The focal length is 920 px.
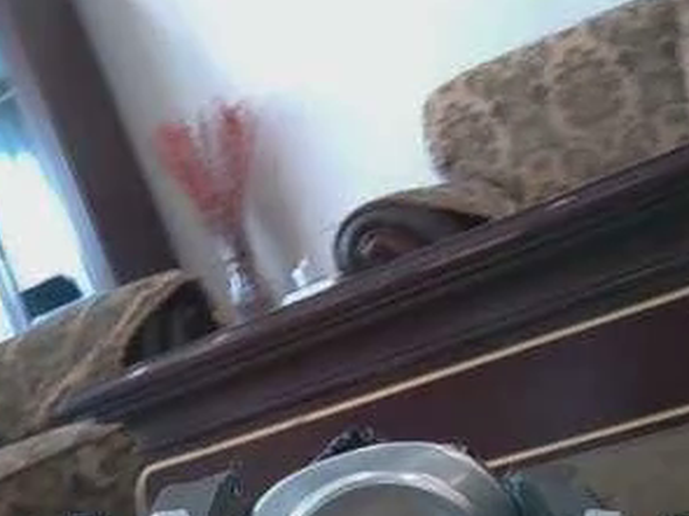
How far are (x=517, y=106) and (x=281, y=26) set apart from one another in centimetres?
98.8

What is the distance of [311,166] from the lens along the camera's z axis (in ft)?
10.47

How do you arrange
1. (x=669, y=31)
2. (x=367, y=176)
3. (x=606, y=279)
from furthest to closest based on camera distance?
(x=367, y=176), (x=669, y=31), (x=606, y=279)

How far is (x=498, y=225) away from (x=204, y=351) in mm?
309

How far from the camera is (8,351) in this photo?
1935 mm

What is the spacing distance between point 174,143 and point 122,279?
0.49 meters

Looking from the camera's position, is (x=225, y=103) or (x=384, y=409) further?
(x=225, y=103)

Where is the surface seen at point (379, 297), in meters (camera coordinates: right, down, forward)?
(0.030, 0.035, 0.805)

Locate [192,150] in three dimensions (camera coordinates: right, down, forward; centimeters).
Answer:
(-51.8, -36.4, 313.0)

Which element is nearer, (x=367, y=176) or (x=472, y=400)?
(x=472, y=400)

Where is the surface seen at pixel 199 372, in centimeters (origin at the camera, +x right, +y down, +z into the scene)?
(-14.2, 11.2, 88.9)

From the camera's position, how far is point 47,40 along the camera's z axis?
325.7 cm

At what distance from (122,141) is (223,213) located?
1.828 ft

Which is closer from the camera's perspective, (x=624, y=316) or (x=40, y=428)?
(x=624, y=316)

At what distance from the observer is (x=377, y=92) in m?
3.06

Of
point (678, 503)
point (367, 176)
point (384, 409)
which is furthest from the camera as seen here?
point (367, 176)

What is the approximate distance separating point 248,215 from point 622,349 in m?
2.63

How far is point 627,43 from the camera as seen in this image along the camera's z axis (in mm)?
2463

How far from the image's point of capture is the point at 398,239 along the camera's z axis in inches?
83.08

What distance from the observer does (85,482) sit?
1399 millimetres

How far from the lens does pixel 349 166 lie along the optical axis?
3134 mm

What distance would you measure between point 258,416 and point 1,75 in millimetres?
2669

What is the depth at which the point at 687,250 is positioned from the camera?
2.370ft
